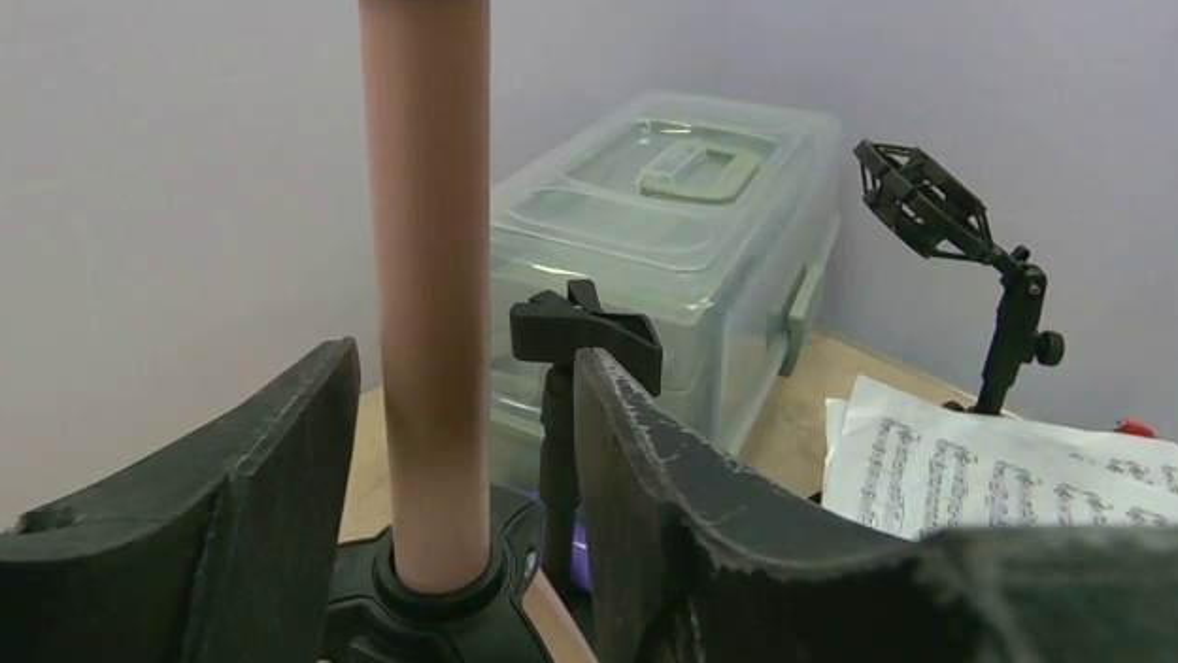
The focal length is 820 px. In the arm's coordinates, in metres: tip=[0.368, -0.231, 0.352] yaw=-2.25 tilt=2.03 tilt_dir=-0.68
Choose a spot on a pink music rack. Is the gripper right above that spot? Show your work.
Pink music rack: at (427, 187)
Where the gripper would land: (468, 508)
Gap right in the picture ≈ -0.004 m
Gap up in the picture ≈ -0.016 m (measured in the arm's xy plane; from this camera angle, the point appears above the landing spot)
Picture right, in the arm's axes = (cos(yaw), sin(yaw)) = (cos(-2.25), sin(-2.25)) = (-0.628, -0.778)
Picture up, in the arm's axes = (-sin(yaw), cos(yaw)) = (0.778, -0.628)
Move = gap right × picture right + gap up × picture up = -0.004 × (-0.628, -0.778) + (-0.016) × (0.778, -0.628) = (-0.010, 0.013) m
Goal = tip + move = (0.368, -0.231) + (-0.010, 0.013) = (0.358, -0.218) m
Length of the move = √((-0.010)² + 0.013²) = 0.016 m
Lined up (within 0.02 m)? 0.016 < 0.02, so yes
